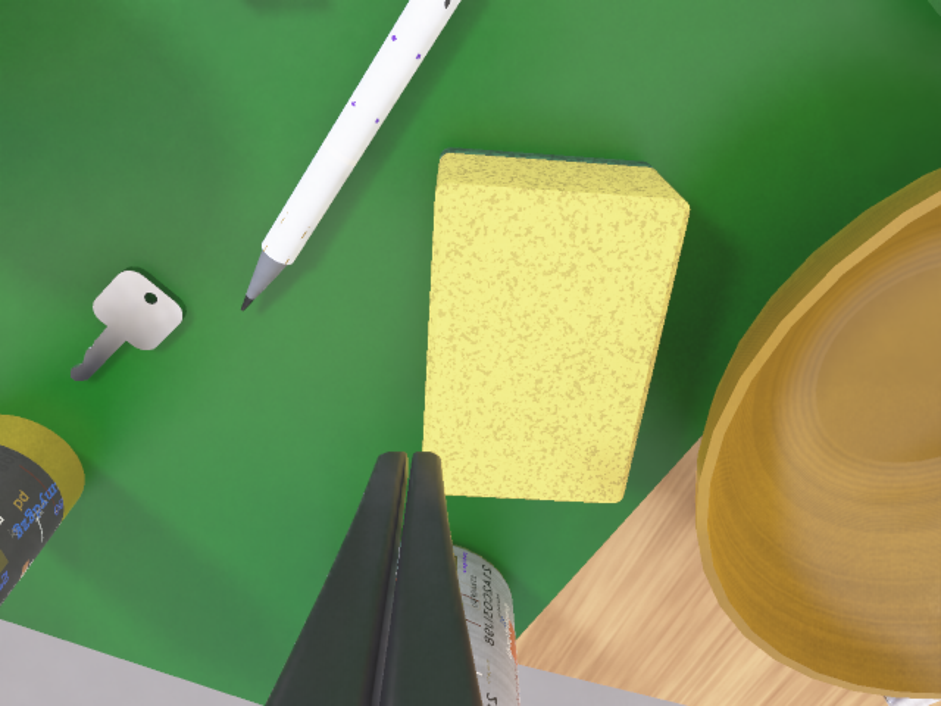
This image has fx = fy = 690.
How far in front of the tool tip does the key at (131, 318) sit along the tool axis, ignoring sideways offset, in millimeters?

94 mm

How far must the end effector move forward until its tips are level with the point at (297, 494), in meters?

0.10 m

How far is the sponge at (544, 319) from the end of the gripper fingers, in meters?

0.07 m

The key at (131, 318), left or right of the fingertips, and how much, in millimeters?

left: 95 mm

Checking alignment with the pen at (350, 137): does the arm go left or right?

left

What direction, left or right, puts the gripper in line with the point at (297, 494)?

left

